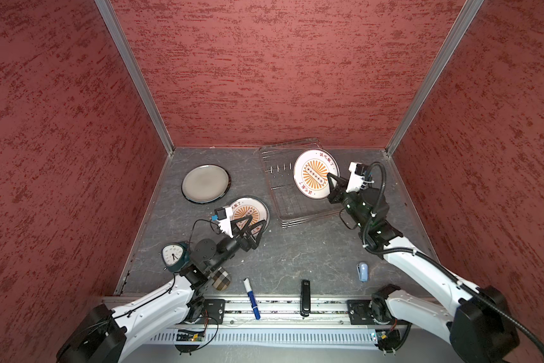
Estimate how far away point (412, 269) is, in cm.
51.8
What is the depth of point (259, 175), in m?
1.134
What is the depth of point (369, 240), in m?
0.601
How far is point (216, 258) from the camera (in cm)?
61.7
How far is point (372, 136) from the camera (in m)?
1.231
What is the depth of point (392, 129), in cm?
120.0
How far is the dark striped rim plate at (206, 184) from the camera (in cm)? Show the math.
Edge pixels: (181, 184), (230, 184)
True span ≈ 22.3 cm
Span in pixels = 230 - 181 = 49 px
Focal length ≈ 230 px
Distance from the camera = focal length × true span / span in pixels = 230 × 22.3 / 49 = 104.7 cm
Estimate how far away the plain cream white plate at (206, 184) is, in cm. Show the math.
Edge pixels: (182, 184), (230, 184)
True span ≈ 22.1 cm
Span in pixels = 230 - 182 = 48 px
Distance from the camera = focal length × true span / span in pixels = 230 × 22.1 / 48 = 105.9 cm
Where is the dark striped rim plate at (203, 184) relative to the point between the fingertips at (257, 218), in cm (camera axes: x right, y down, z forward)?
-26.3, -9.4, 30.3
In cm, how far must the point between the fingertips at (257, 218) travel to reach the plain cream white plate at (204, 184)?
41.2
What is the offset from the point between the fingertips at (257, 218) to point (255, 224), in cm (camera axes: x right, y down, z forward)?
-0.2, 0.3, -6.5
